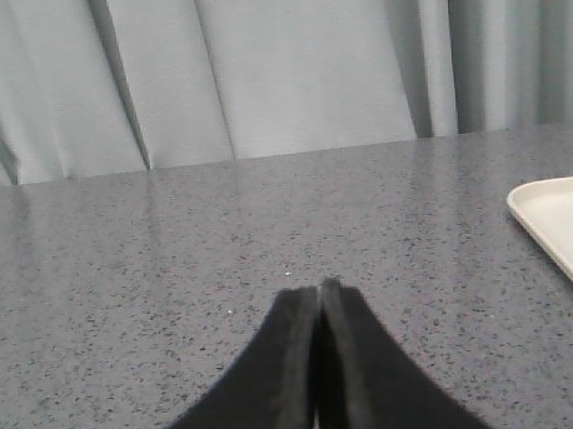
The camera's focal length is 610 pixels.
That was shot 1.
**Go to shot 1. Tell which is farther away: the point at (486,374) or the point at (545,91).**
point at (545,91)

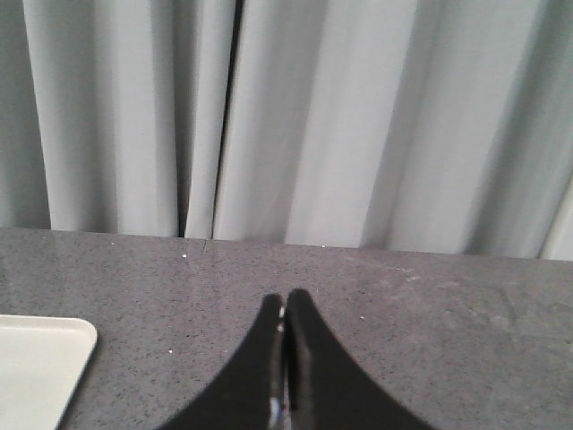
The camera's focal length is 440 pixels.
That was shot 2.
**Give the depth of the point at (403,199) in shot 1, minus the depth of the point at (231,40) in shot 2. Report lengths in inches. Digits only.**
-4

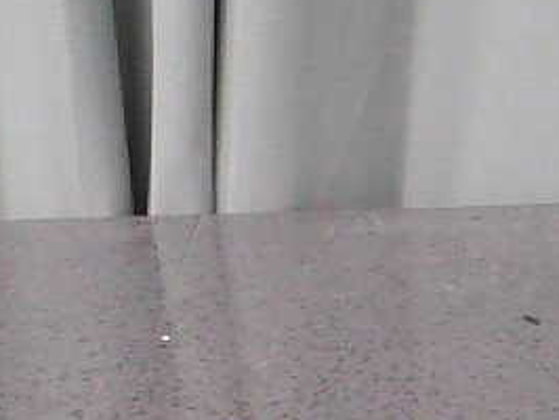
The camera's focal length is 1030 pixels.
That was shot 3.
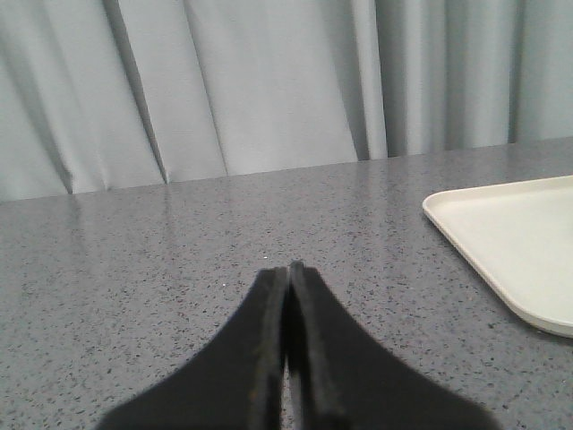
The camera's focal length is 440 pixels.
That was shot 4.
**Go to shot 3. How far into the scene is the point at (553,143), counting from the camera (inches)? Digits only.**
25

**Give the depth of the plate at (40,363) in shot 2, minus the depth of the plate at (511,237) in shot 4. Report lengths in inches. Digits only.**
3

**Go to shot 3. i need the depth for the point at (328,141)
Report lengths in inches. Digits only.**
26

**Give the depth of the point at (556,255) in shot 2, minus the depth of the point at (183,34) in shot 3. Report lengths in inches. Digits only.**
4

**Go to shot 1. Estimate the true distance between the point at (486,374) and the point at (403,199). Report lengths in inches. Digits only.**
9

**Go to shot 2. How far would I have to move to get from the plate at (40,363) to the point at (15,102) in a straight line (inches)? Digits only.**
15

